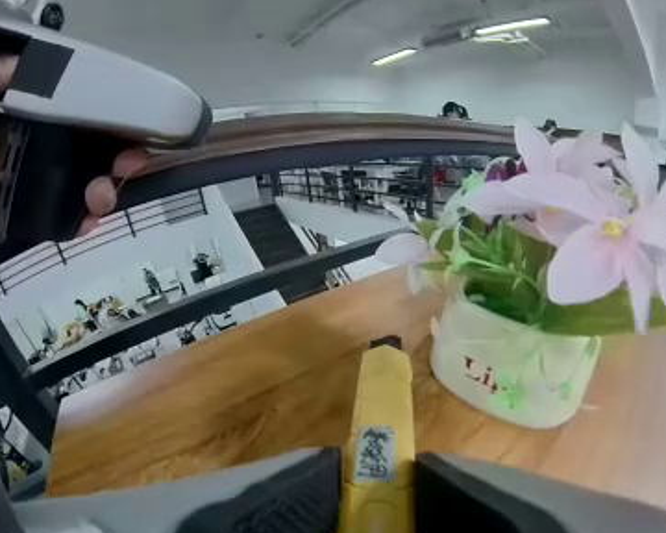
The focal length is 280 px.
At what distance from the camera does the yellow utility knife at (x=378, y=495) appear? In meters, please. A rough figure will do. 0.09m
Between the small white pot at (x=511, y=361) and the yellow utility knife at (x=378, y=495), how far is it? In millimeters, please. 118mm
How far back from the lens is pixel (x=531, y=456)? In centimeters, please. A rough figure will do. 13cm
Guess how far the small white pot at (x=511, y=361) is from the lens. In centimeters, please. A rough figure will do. 15cm
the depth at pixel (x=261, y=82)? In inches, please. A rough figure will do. 211in
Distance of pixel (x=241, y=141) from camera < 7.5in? no
